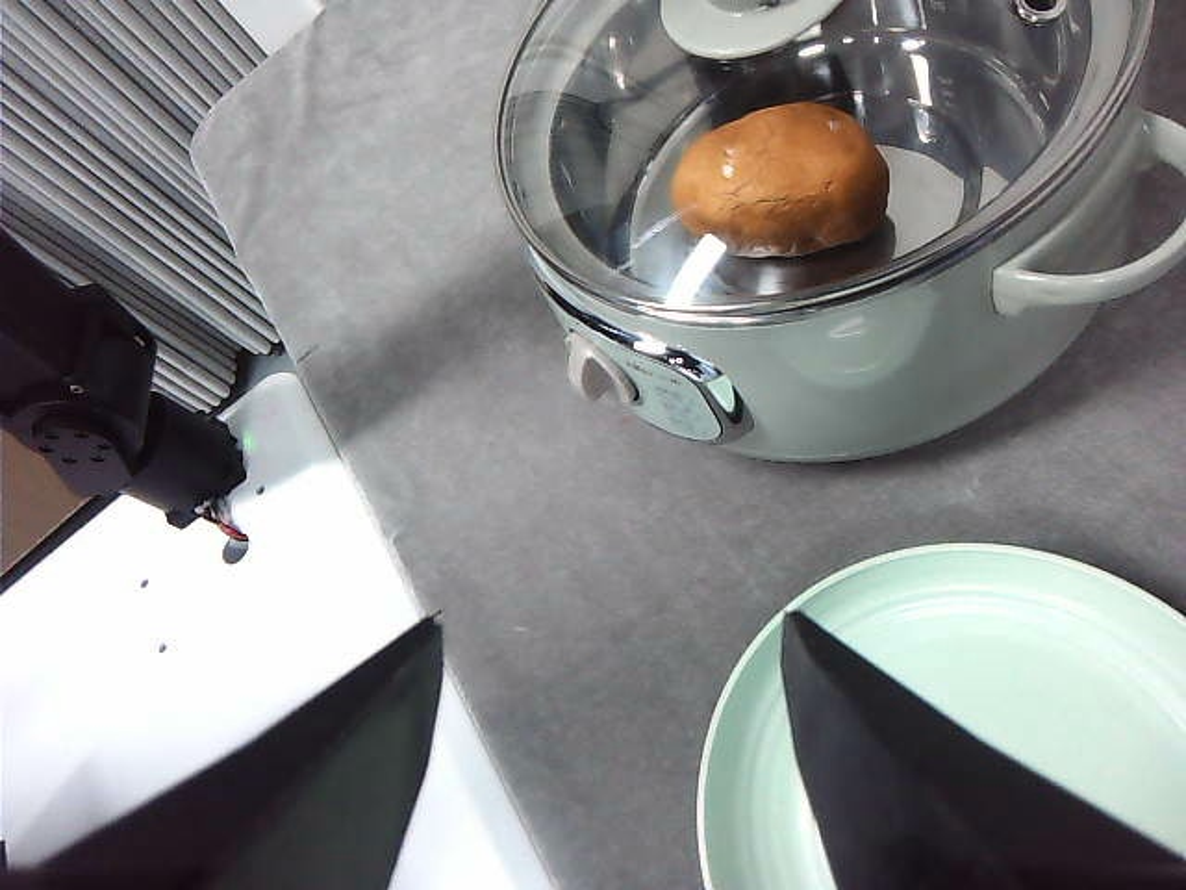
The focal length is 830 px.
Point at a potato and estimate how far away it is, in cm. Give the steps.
Location: (779, 177)
Edge pixels: (673, 178), (888, 178)
Size in the image = 888 - 673 = 215 px
True size: about 9.1 cm
Depth = focal length * true size / size in the image = 830 * 9.1 / 215 = 35.1 cm
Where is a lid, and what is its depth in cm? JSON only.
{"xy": [966, 76], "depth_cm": 36.9}
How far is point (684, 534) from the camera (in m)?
0.401
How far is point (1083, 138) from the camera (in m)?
0.255
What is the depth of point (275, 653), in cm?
46.5
